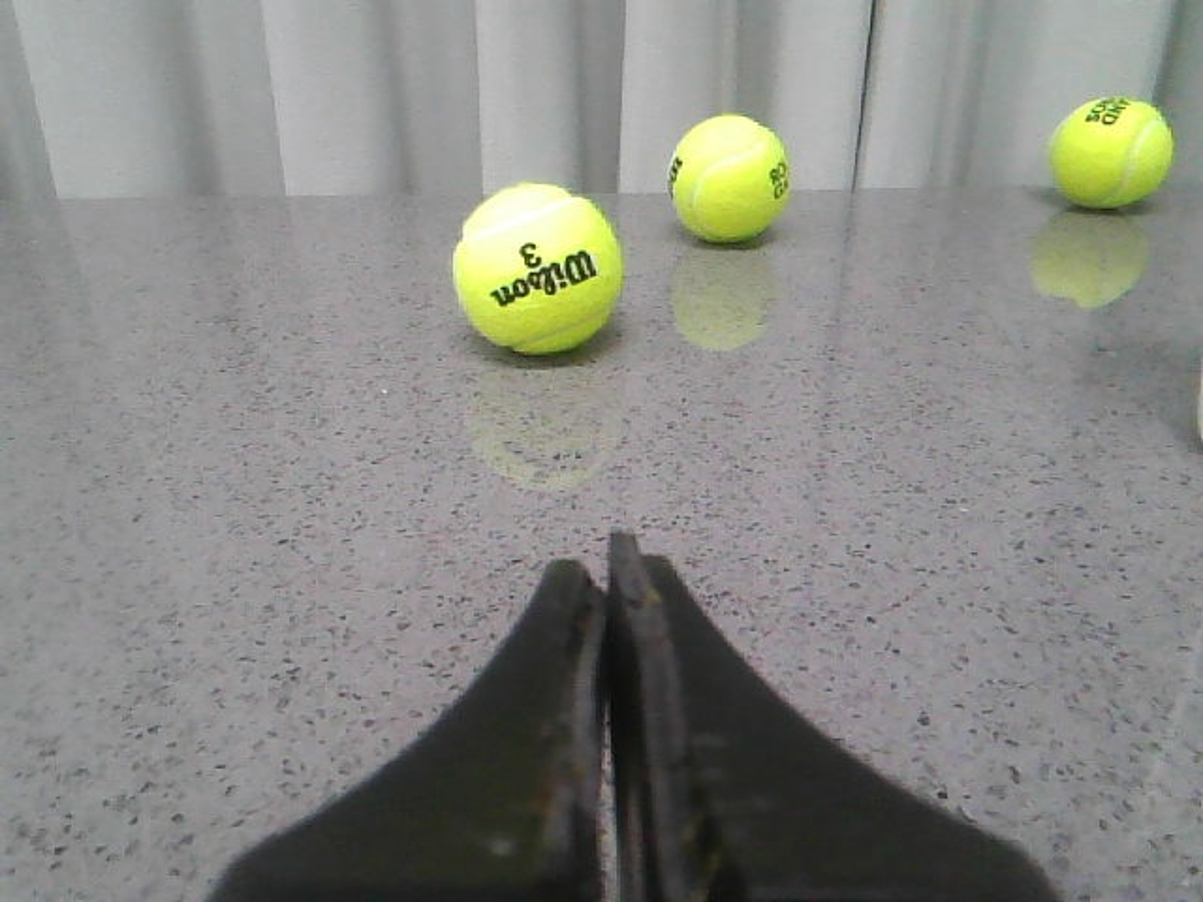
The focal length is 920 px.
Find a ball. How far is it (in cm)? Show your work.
Pixel: (536, 262)
Opposite edges: (511, 349), (564, 190)
Span in the image = √((564 - 511)² + (349 - 190)²) = 168 px
Real span ≈ 6.8 cm
Distance from the camera = focal length × real span / span in the image = 920 × 6.8 / 168 = 37.2 cm
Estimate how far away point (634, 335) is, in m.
0.413
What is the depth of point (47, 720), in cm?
21.2
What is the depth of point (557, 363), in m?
0.387
